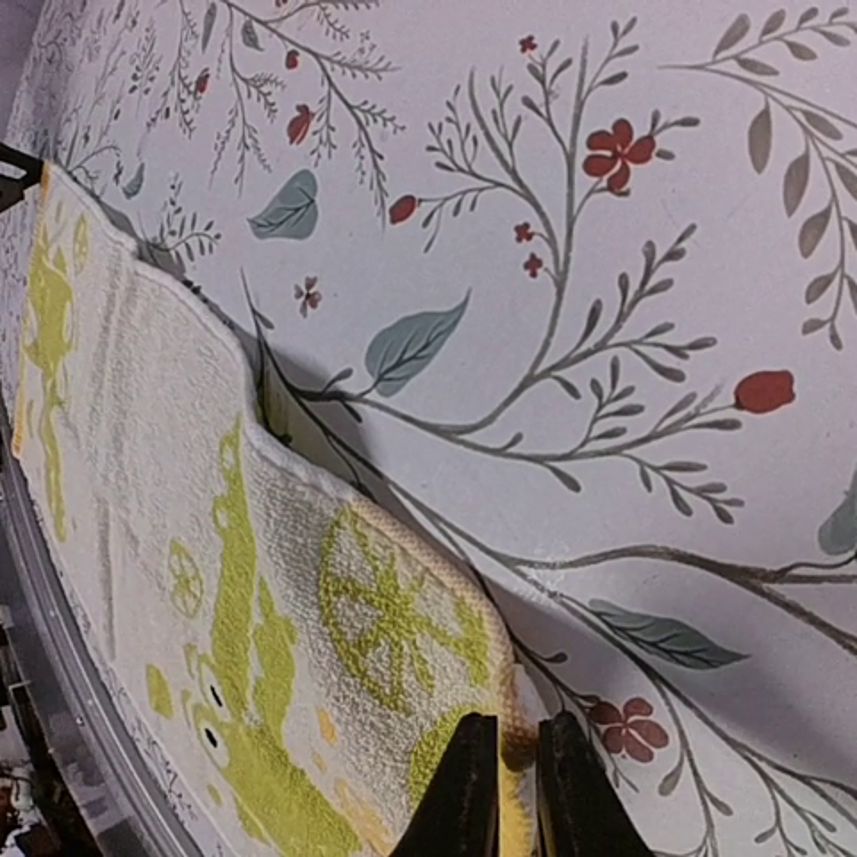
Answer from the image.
(1) Poking the flowered table cover at [670, 302] so it moves away from the image's vertical centre line: left or right side? Answer in JSON.
Solution: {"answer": "left"}
(2) Pulling the flowered table cover at [670, 302] to centre it in the picture: is the trailing edge its right or left side? Answer in JSON.
Solution: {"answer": "right"}
